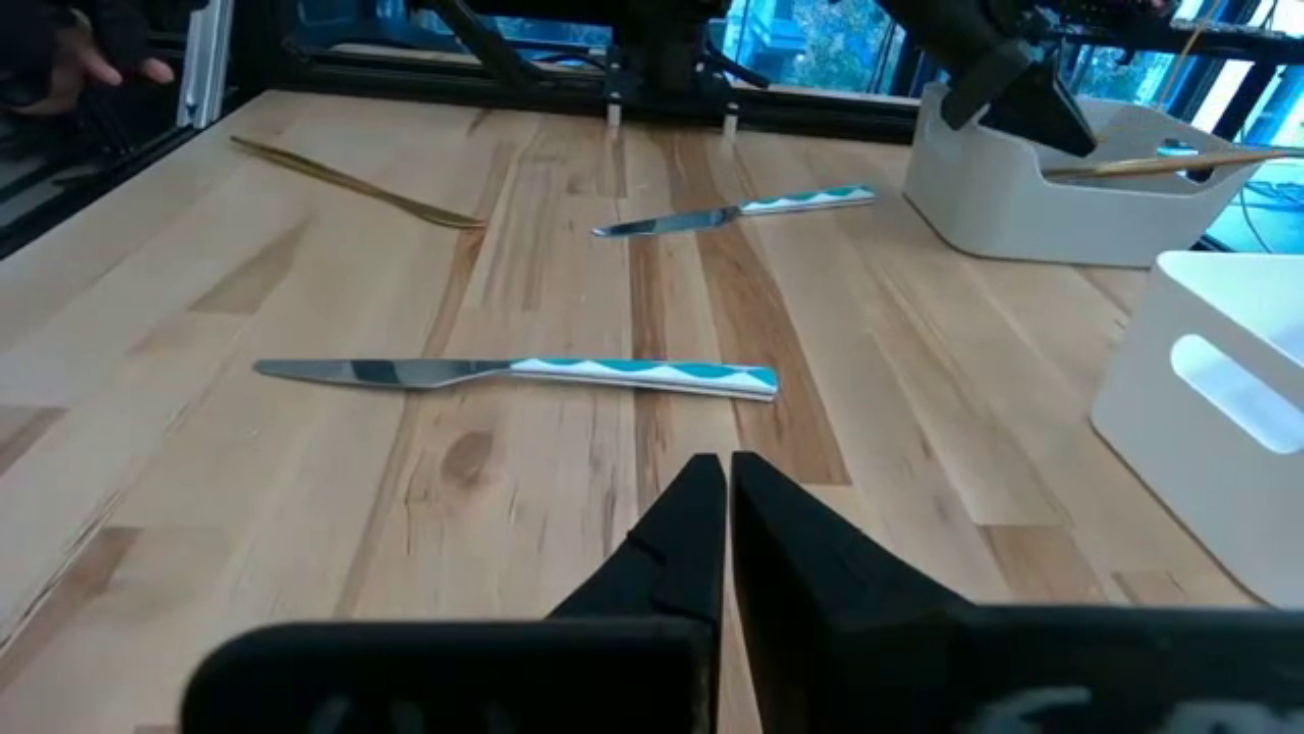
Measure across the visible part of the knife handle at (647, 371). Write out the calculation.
Physical size ≈ 11.7 cm
Opposite edges: (521, 359), (777, 385)
Size in the image = √((777 - 521)² + (385 - 359)²) = 257 px
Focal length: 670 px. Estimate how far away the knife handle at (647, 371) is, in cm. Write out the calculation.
Distance = focal length × physical size / size in the image = 670 × 11.7 / 257 = 30.5 cm
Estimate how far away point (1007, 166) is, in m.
0.415
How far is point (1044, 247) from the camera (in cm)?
44.9
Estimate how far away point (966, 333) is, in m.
0.374
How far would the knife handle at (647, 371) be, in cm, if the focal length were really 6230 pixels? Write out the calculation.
Distance = focal length × physical size / size in the image = 6230 × 11.7 / 257 = 283.6 cm
